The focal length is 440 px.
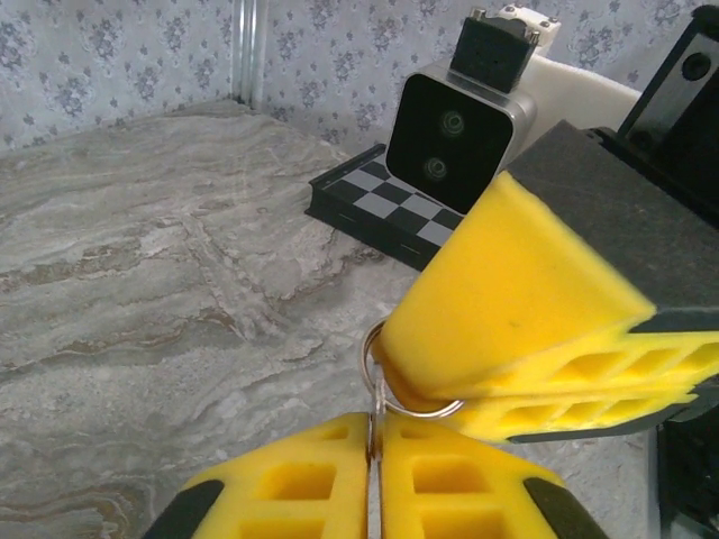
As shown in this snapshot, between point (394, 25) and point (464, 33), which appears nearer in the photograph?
point (464, 33)

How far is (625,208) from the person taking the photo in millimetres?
77

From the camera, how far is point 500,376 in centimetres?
6.9

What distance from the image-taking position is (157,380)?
314 millimetres

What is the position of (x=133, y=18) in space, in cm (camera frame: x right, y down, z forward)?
(-31.4, -34.1, 59.0)

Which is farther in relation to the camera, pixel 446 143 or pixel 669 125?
pixel 446 143

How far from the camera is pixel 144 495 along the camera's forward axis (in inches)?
9.99

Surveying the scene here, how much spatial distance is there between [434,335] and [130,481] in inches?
10.40

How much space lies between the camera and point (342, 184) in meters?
0.514

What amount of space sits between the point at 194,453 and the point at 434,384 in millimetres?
259

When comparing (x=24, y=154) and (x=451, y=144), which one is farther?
(x=24, y=154)

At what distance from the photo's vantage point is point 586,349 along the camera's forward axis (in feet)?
0.216

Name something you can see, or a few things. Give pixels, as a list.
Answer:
- thin metal ring (375, 395)

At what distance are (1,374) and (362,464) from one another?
0.333 metres

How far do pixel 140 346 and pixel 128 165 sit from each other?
0.959 feet

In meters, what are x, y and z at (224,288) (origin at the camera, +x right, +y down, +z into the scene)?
(-0.128, 0.016, 0.400)

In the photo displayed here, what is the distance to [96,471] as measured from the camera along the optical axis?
0.848ft

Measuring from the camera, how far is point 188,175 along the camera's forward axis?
53.9 cm
